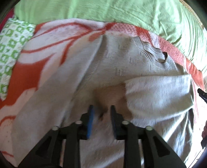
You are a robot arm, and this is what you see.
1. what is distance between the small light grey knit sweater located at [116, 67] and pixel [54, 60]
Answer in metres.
0.162 m.
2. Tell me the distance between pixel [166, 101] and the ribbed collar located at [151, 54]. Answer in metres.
0.148 m.
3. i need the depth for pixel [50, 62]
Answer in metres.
0.176 m.
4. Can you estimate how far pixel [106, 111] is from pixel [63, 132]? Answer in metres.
0.098 m.
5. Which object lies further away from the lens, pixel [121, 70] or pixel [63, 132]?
Pixel [121, 70].
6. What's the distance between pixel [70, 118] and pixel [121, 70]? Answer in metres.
0.150 m.
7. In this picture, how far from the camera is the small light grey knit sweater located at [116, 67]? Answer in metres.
0.177 m.
